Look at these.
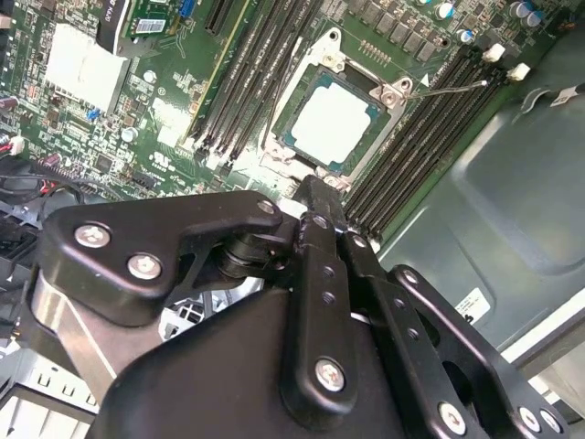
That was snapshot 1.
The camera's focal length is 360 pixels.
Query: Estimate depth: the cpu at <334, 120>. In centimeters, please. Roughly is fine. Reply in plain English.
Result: That's 24 cm.
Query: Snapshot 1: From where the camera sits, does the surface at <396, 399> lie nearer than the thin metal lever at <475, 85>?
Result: Yes
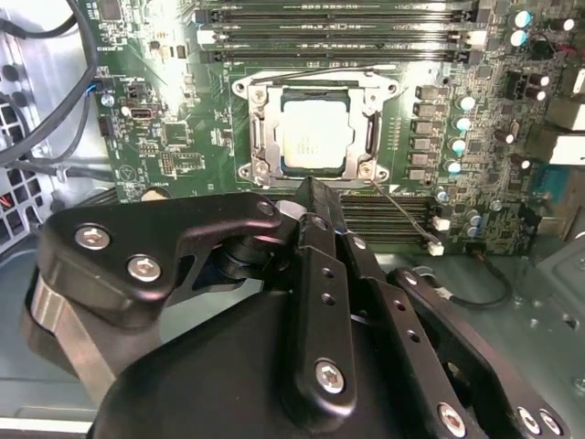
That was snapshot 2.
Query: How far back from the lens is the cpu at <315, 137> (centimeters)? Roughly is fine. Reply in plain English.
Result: About 23 cm from the camera.
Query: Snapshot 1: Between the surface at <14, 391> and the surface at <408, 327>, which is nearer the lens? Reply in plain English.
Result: Should be the surface at <408, 327>.
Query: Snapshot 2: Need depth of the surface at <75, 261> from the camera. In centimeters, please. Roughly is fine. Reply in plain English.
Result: About 6 cm from the camera.
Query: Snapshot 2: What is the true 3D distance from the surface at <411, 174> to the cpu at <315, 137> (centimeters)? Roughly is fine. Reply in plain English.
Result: Close to 7 cm.
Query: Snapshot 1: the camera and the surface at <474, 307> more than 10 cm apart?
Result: Yes
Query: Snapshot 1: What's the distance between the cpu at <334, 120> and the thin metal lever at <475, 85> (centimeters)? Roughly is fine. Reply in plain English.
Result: Best guess: 9 cm.
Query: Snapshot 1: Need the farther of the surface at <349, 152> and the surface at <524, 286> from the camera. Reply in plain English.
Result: The surface at <349, 152>, I'd say.
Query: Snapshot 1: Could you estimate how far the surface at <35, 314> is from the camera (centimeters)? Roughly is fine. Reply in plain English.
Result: Maybe 7 cm.
